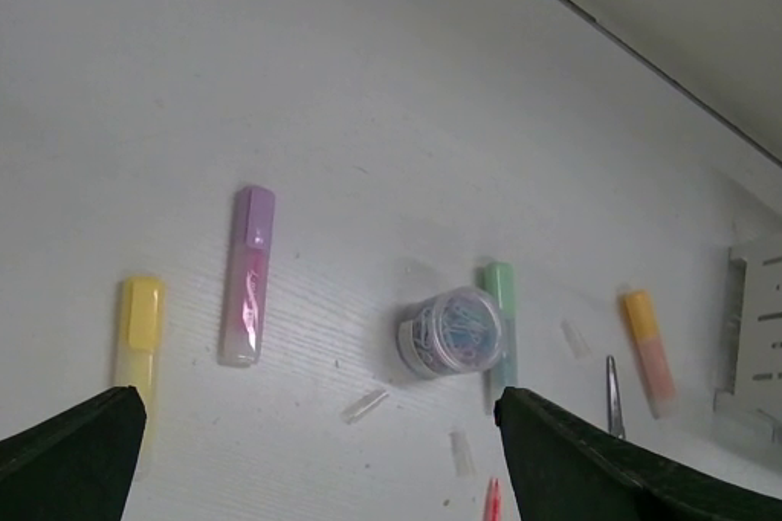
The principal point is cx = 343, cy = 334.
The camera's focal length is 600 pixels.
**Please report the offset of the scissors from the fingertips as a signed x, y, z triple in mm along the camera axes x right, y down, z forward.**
(245, 60, 371)

